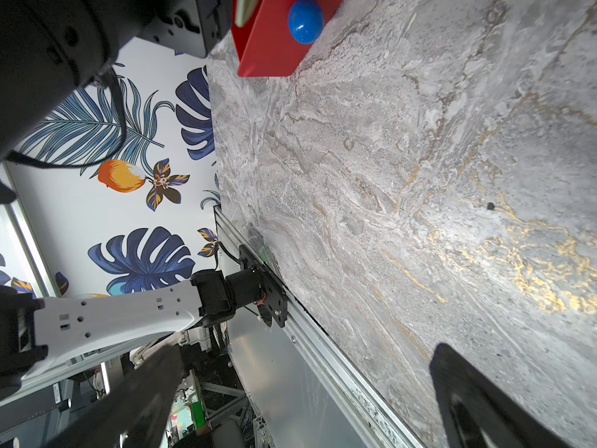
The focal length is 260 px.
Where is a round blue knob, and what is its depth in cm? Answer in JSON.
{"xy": [307, 15], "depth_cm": 21.1}
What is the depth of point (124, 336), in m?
0.337
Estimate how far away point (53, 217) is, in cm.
53.8
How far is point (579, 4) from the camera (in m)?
0.118
